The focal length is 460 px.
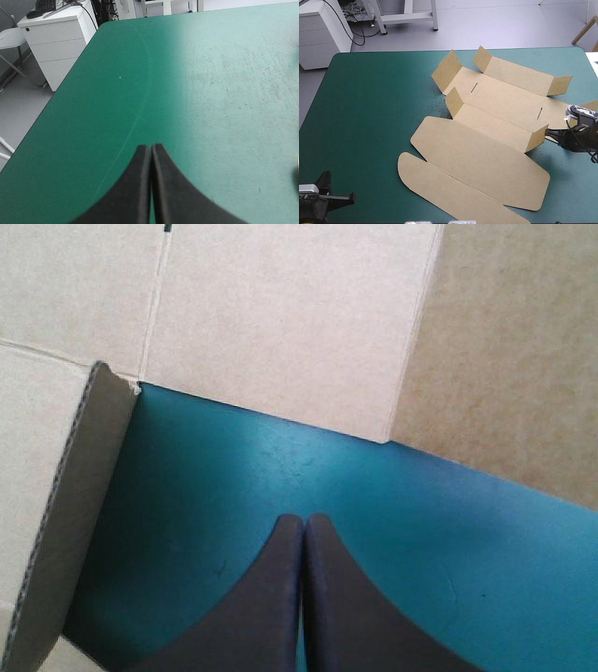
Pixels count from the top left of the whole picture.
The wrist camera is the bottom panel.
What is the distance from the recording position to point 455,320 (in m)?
0.15

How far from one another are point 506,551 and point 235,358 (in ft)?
0.40

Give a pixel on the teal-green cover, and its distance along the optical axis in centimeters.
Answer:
(234,467), 18.2 centimeters

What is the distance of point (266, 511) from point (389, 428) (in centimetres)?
5.7

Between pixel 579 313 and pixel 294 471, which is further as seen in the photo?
pixel 294 471

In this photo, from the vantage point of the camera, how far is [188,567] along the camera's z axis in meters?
0.18

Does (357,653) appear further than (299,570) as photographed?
No

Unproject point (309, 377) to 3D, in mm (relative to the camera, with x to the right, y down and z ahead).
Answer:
(5, -19, 175)

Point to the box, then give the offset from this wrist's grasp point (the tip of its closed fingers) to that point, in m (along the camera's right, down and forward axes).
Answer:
[505, 344], offset (0.056, -0.055, 0.006)

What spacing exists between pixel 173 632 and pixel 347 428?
0.11 m

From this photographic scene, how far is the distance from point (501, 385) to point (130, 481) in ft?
0.47

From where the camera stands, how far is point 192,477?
184 mm

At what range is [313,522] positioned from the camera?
0.11 m

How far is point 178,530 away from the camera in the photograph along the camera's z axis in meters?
0.19

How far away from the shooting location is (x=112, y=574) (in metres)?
0.19

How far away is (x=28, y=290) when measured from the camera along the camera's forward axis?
0.20 m

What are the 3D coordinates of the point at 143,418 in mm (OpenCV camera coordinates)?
(-62, -3, 188)

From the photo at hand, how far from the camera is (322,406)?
0.571ft

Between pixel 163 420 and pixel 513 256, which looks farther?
pixel 163 420
